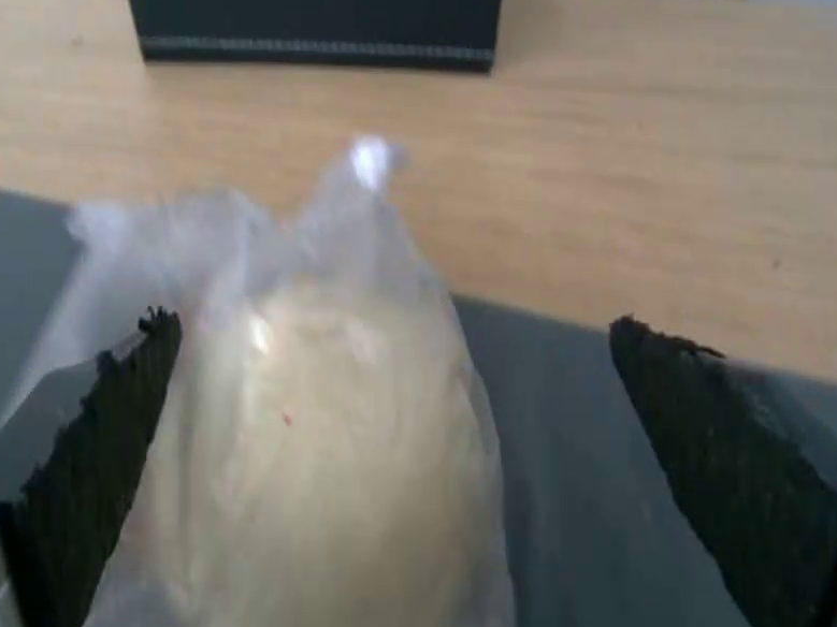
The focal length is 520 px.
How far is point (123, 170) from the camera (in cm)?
23.5
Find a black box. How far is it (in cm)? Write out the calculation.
Location: (375, 5)
Edge pixels: (131, 8), (499, 8)
Size in the image = 499 - 131 = 368 px
Actual size ≈ 20.6 cm
Depth = focal length · actual size / size in the image = 520 · 20.6 / 368 = 29.1 cm
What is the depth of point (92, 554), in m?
0.087
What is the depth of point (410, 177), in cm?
22.6
